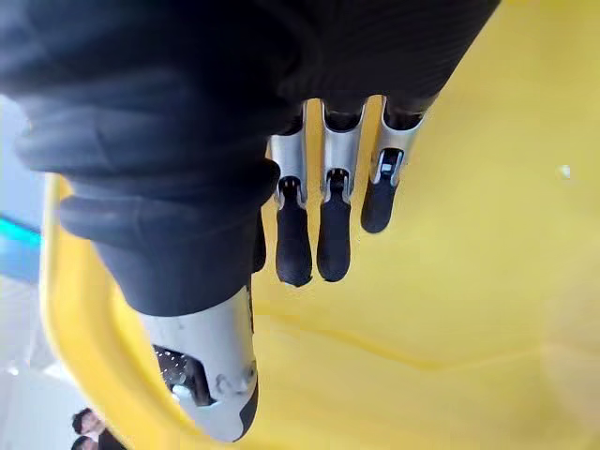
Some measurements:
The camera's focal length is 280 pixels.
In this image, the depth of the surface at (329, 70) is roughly 6.2 centimeters.
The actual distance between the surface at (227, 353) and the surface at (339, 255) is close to 7.6 centimeters.
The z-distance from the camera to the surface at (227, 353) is 7.0 centimeters.
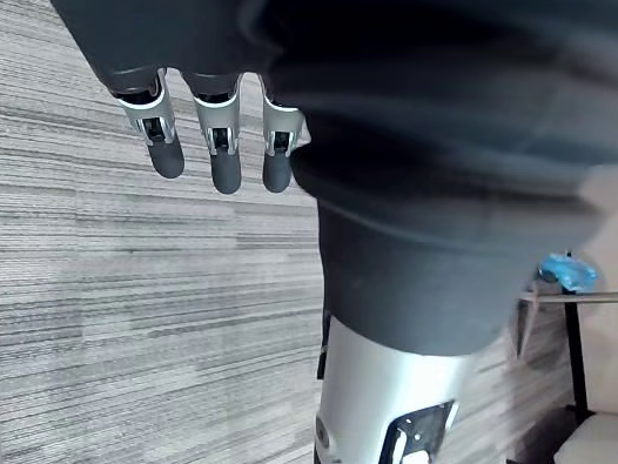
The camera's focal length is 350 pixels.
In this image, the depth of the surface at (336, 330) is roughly 8.7 centimeters.
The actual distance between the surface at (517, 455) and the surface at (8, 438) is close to 165.6 centimeters.
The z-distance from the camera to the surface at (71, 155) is 52.1 centimeters.
